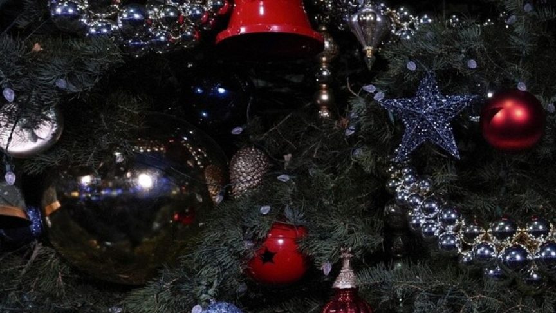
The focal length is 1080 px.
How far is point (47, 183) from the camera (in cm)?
167.1
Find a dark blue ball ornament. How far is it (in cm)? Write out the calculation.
Position in the image: (218, 100)
Edges: (188, 107), (252, 90)
Apparent span = sqrt((252 - 188)**2 + (107 - 90)**2) = 66 px
Physical span ~ 10.9 cm
Depth = focal length * physical span / apparent span = 1080 * 10.9 / 66 = 178.4 cm
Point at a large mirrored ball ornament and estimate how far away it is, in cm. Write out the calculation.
Position in the image: (135, 203)
Edges: (60, 253), (218, 147)
Apparent span = sqrt((218 - 60)**2 + (253 - 147)**2) = 190 px
Physical span ~ 29.1 cm
Depth = focal length * physical span / apparent span = 1080 * 29.1 / 190 = 165.4 cm
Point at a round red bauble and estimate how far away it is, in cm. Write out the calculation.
Position in the image: (513, 121)
Edges: (481, 124), (545, 116)
Apparent span = sqrt((545 - 481)**2 + (124 - 116)**2) = 64 px
Physical span ~ 9.2 cm
Depth = focal length * physical span / apparent span = 1080 * 9.2 / 64 = 155.2 cm
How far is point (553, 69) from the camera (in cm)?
162.0
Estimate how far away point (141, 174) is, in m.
1.649
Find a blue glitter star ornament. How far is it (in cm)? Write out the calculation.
Position in the image: (427, 117)
Edges: (395, 157), (474, 95)
Apparent span = sqrt((474 - 395)**2 + (157 - 95)**2) = 100 px
Physical span ~ 14.5 cm
Depth = focal length * physical span / apparent span = 1080 * 14.5 / 100 = 156.6 cm
